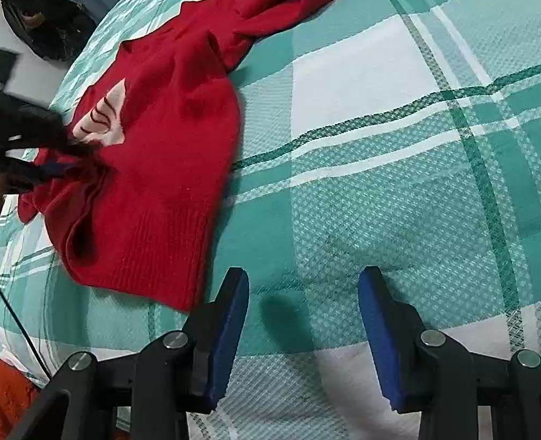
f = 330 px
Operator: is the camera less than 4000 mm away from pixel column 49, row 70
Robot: yes
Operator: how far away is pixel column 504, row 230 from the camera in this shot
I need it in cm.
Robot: Around 10.0 cm.
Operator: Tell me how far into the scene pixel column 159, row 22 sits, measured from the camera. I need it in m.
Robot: Maybe 0.478 m.
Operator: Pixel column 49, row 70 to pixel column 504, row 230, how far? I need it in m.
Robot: About 3.094 m, straight-line.
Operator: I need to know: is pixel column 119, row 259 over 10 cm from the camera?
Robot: yes
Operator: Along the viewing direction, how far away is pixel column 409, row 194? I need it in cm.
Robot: That's 12.6 cm.
